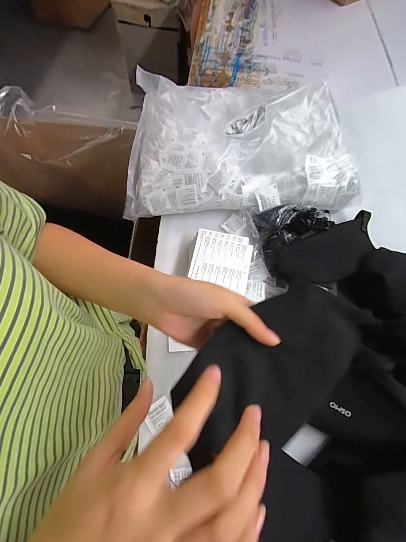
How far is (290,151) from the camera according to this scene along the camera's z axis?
20.81 inches

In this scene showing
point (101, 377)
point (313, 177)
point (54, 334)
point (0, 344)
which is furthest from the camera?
point (313, 177)

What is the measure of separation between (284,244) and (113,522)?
0.429 metres

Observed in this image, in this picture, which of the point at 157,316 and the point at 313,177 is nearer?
the point at 157,316

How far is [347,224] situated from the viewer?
51.1cm

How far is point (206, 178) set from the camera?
1.617 ft

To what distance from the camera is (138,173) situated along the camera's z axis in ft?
1.796

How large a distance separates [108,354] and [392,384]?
33.9 cm

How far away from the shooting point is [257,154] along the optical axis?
51.9cm

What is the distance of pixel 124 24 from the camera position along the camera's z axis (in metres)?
1.615

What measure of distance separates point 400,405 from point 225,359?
9.79 inches

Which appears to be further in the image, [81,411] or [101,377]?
[101,377]

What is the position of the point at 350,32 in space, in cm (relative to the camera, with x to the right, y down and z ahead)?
(58.0, -93.4, 104.3)

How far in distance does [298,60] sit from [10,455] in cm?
113.2

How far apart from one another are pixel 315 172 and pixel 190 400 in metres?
0.493

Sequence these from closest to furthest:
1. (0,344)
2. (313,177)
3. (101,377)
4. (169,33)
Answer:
1. (0,344)
2. (101,377)
3. (313,177)
4. (169,33)

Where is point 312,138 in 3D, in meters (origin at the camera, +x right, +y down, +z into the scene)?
(0.225, -0.273, 0.548)

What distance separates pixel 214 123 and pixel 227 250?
0.934 ft

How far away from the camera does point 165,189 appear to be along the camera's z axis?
50.1 cm

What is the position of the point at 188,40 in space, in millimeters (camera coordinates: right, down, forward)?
(-88, -1371, 1581)

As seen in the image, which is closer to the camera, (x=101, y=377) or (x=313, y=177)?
(x=101, y=377)

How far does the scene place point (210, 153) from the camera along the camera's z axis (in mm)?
518

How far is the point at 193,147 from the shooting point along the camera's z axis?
500 mm
